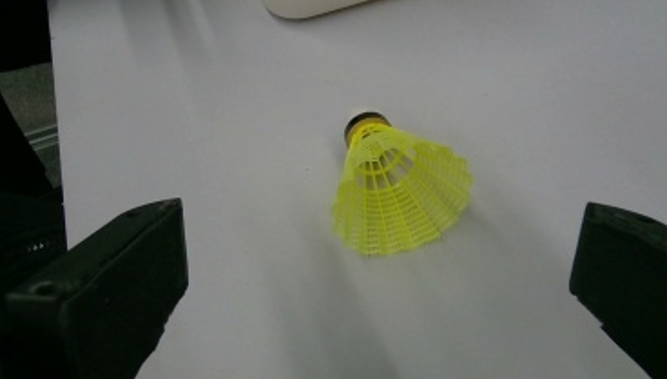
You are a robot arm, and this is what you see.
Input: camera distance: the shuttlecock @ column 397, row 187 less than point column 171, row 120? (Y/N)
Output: Y
